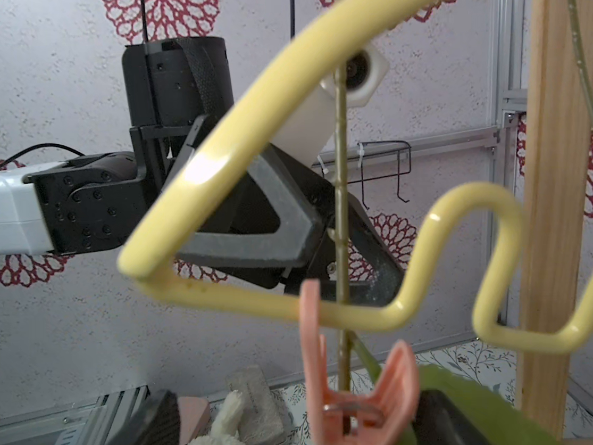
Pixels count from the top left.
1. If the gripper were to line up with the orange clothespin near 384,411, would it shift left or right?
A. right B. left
A
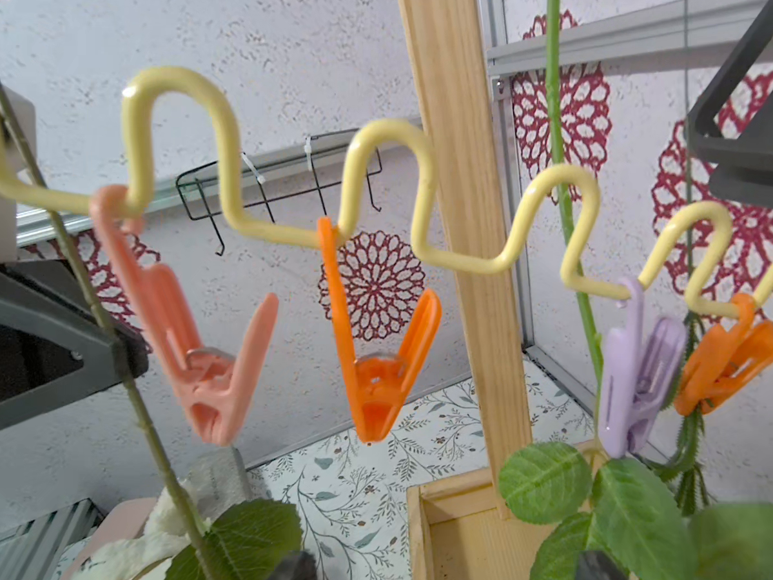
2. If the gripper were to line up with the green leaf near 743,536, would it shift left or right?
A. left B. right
B
